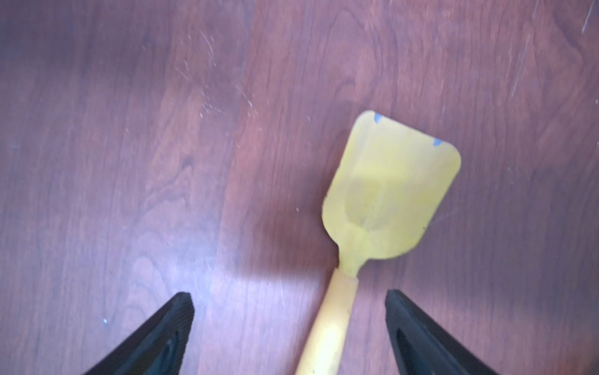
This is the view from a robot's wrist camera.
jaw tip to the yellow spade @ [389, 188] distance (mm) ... 96
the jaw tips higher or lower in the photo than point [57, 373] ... higher
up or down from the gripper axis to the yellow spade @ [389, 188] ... up
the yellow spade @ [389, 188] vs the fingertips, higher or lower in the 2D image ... higher
